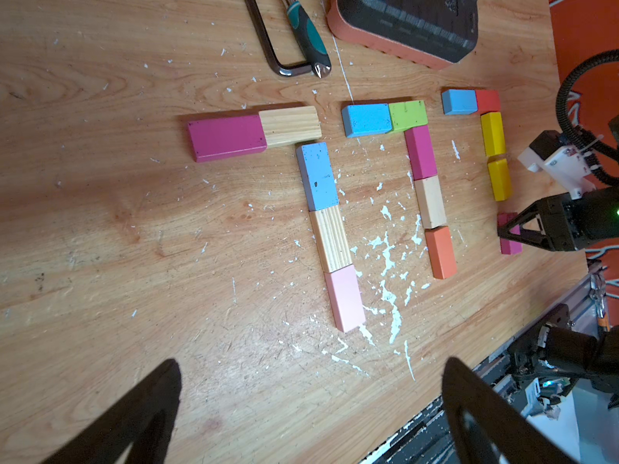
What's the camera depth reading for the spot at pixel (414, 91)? roughly 33.3 cm
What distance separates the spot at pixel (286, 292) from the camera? roughly 25.3 cm
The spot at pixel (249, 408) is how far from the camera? roughly 23.7 cm
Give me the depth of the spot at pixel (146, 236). roughly 20.3 cm
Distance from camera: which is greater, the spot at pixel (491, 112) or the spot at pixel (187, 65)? the spot at pixel (491, 112)
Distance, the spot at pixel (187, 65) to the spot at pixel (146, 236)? roughly 13.7 cm
